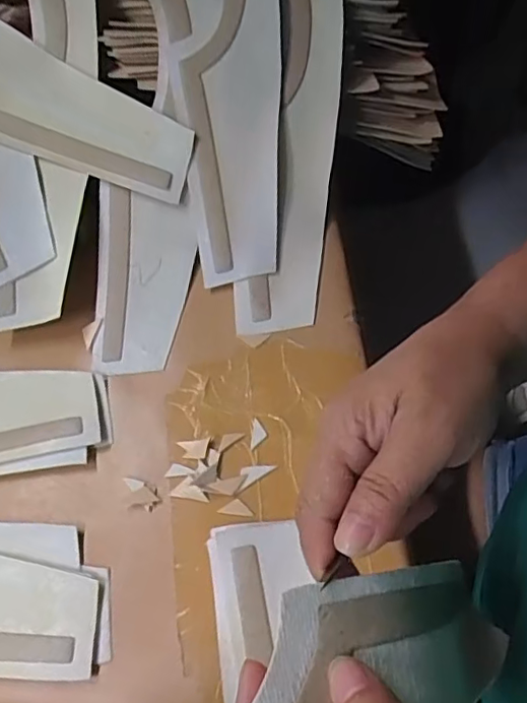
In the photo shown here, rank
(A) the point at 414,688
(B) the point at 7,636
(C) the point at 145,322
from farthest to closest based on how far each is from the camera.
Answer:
1. (C) the point at 145,322
2. (B) the point at 7,636
3. (A) the point at 414,688

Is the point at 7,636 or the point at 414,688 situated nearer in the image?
the point at 414,688

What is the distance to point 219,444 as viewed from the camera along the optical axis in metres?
0.358

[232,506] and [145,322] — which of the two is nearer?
[232,506]

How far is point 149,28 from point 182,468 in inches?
12.14

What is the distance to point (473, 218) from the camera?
29.95 inches

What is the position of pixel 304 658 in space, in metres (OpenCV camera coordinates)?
(0.013, 0.098, 0.181)

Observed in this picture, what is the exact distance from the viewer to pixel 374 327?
0.887 metres

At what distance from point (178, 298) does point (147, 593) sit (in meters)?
0.193

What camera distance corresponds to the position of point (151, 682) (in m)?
0.306

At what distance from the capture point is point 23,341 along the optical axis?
0.399 metres

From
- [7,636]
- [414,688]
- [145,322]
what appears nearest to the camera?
[414,688]

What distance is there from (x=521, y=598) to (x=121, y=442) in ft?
0.794

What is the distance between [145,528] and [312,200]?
24.2 cm

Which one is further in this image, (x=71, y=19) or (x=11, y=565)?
(x=71, y=19)

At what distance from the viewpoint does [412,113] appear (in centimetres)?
45.9

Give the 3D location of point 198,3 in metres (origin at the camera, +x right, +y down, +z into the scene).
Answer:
(-0.044, -0.234, 0.414)

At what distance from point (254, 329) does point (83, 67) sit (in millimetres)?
222

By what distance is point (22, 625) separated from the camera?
320 millimetres

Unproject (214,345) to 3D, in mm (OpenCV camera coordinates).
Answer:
(-32, -3, 394)

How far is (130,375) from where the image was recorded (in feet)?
1.287

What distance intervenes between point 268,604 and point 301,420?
11.0cm

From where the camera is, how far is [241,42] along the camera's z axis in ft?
1.347
